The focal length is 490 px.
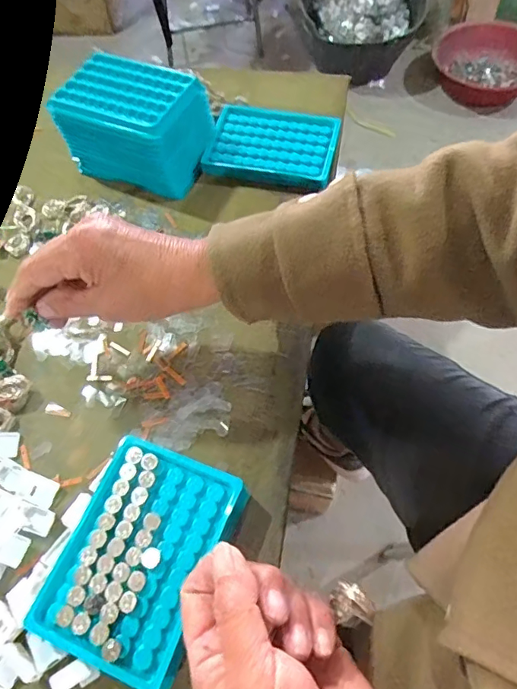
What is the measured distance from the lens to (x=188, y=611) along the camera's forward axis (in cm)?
25.7

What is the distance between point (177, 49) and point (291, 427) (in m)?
1.816

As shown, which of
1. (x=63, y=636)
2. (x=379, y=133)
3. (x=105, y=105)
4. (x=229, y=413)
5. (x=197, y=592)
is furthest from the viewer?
(x=379, y=133)

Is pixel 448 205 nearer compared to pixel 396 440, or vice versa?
pixel 448 205

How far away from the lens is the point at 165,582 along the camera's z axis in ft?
1.025

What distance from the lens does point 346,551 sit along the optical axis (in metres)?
1.030

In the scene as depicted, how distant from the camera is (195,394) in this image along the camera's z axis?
401mm

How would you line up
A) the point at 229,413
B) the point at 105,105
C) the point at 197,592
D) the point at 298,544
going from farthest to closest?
the point at 298,544 → the point at 105,105 → the point at 229,413 → the point at 197,592

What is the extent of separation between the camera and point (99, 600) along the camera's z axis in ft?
0.989

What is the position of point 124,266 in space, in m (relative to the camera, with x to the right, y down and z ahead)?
(-0.084, -0.049, 0.306)

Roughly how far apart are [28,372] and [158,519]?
183 mm

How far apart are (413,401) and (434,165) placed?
0.238 meters

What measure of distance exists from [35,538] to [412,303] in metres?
0.306

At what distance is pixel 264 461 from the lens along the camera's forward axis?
0.371m

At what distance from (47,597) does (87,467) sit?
0.094 meters

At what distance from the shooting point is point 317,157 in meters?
0.508

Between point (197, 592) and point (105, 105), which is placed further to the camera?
point (105, 105)

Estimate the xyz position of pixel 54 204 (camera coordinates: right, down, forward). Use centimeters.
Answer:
(-21.0, -14.3, 50.3)

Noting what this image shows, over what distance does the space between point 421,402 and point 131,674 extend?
1.038ft

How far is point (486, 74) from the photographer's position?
5.433 ft

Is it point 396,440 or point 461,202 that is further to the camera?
point 396,440

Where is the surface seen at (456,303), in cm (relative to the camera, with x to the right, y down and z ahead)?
(12.6, -2.6, 31.3)

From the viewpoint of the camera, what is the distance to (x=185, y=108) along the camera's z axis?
476 mm
